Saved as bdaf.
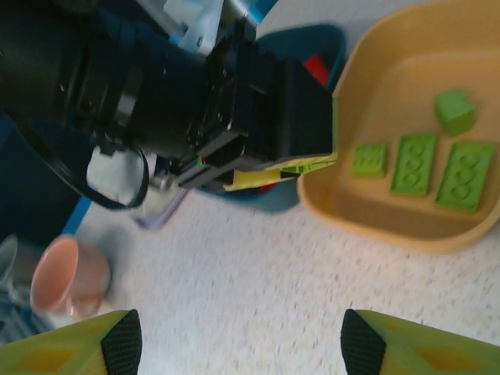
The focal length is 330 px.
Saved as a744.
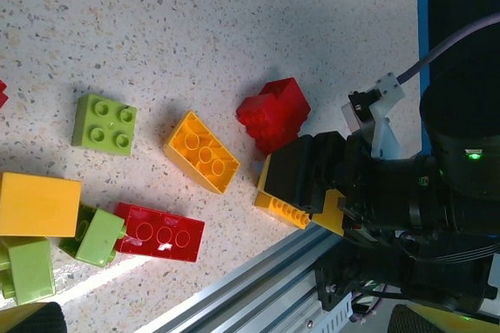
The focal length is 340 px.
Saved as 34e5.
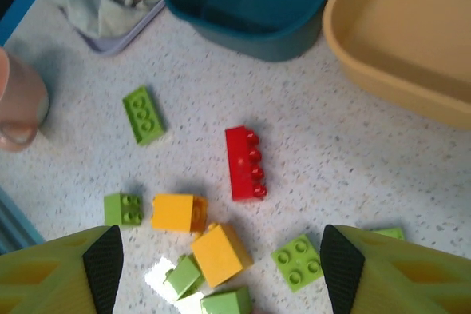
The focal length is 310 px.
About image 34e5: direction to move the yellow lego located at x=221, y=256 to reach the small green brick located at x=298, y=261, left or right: right
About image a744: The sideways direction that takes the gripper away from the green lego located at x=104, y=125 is right.
